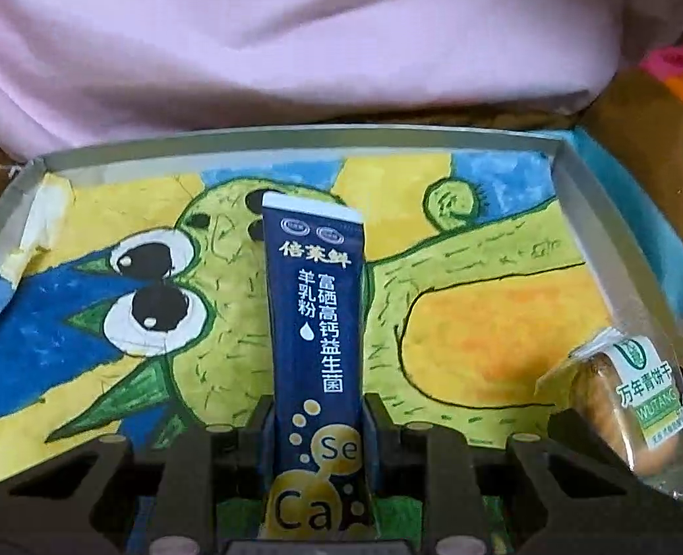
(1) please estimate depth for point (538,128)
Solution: Close to 34.3 cm.
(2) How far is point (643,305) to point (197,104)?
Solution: Around 28.2 cm.
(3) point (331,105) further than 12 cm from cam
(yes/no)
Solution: Yes
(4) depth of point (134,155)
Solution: The camera is 28.8 cm from point (134,155).
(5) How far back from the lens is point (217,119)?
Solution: Depth: 29.8 cm.
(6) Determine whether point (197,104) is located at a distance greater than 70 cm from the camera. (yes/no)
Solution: No
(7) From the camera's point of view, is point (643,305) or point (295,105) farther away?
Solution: It would be point (295,105).
